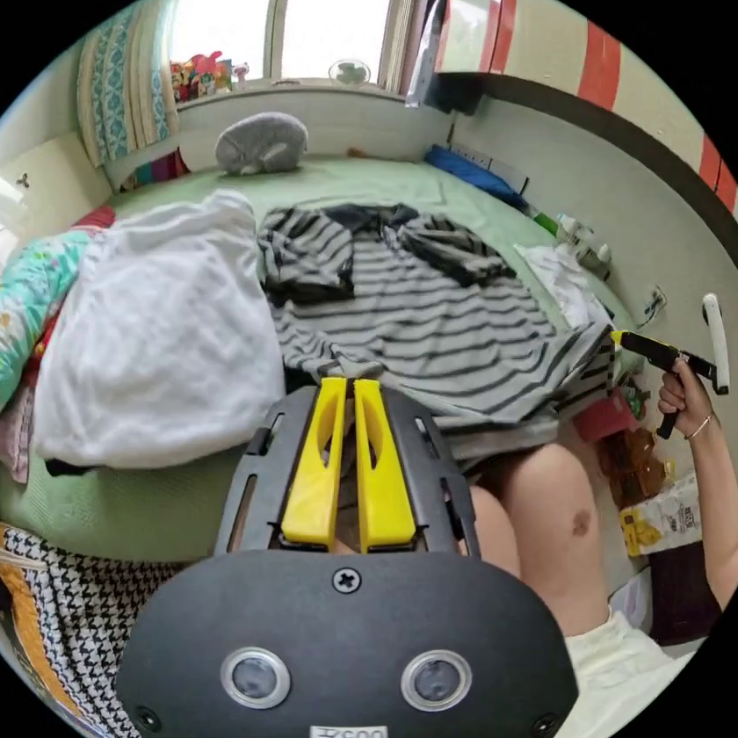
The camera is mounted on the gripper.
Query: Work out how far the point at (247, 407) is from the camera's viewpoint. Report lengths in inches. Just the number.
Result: 8
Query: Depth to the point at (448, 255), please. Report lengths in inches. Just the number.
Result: 18
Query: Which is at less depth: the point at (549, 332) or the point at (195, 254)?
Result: point at (195, 254)
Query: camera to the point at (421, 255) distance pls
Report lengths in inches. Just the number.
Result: 18
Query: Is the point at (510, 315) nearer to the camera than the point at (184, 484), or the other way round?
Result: point at (184, 484)
